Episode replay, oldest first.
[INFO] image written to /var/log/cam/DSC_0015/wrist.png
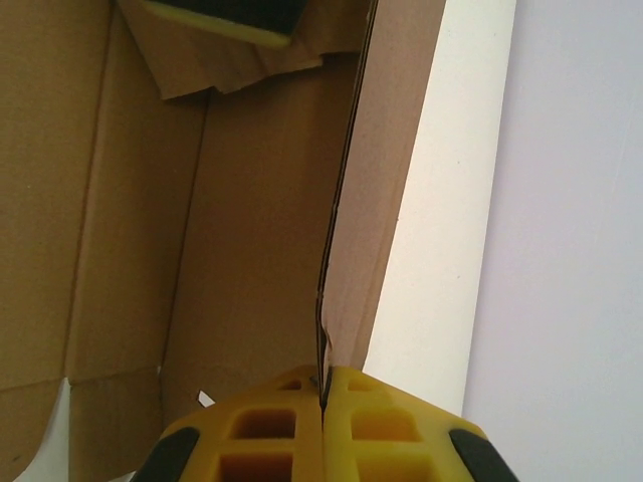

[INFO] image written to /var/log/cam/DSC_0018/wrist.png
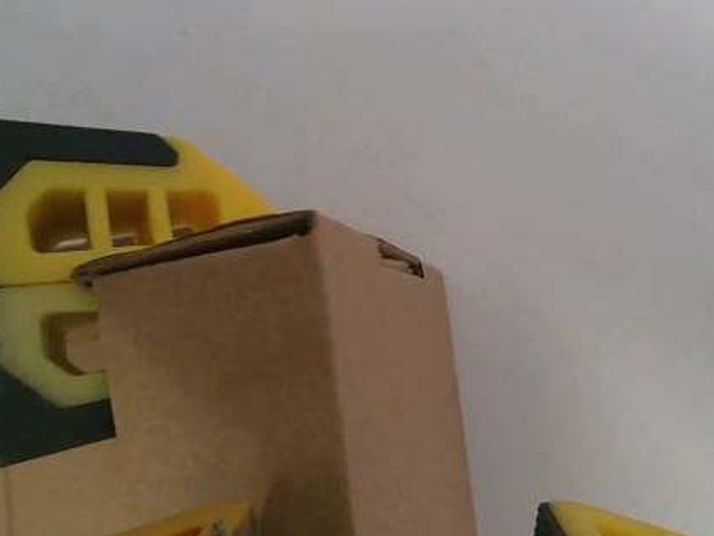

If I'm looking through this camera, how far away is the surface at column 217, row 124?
approx. 213 mm
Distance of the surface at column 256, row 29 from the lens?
approx. 214 mm
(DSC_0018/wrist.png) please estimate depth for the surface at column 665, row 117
approx. 183 mm
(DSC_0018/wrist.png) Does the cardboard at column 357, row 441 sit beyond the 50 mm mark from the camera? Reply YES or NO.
YES
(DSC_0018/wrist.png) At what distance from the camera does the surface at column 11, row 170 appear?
approx. 118 mm
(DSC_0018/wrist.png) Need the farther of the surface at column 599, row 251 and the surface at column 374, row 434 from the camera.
the surface at column 599, row 251
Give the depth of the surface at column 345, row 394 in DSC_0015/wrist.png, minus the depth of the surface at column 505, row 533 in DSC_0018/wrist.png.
-103 mm
